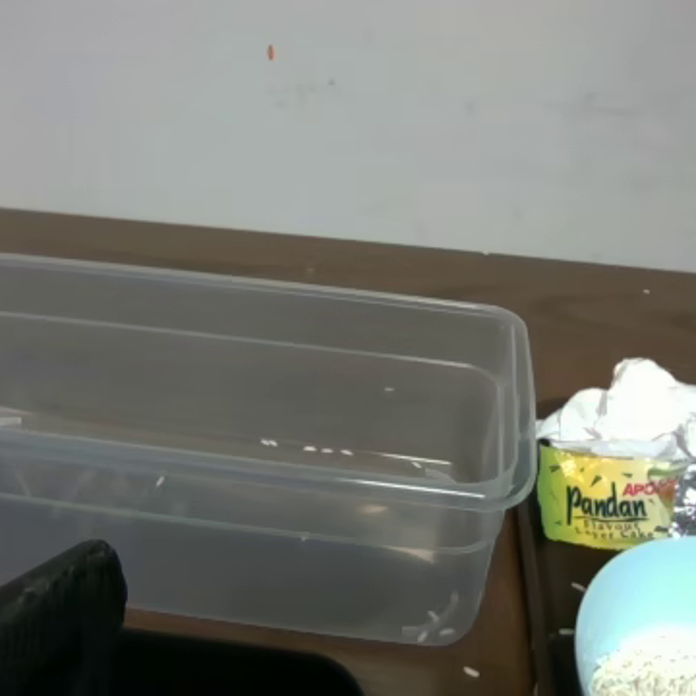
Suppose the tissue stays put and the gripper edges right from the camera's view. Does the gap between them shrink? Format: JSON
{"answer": "yes"}

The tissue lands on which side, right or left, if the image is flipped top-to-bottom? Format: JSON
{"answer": "right"}

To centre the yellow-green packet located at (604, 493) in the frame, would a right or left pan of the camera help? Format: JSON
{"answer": "right"}

